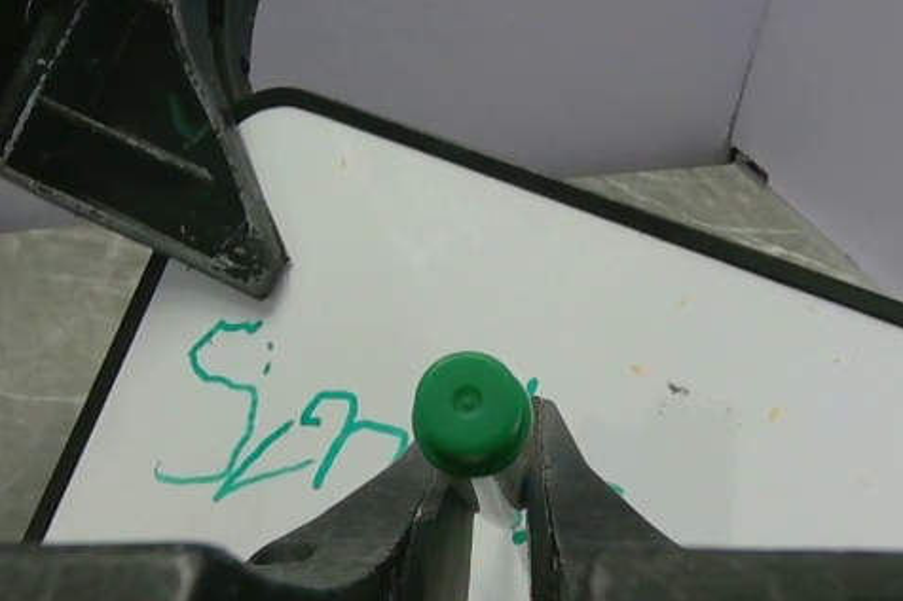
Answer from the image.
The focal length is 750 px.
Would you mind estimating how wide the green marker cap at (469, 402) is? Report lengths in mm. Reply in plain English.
15 millimetres
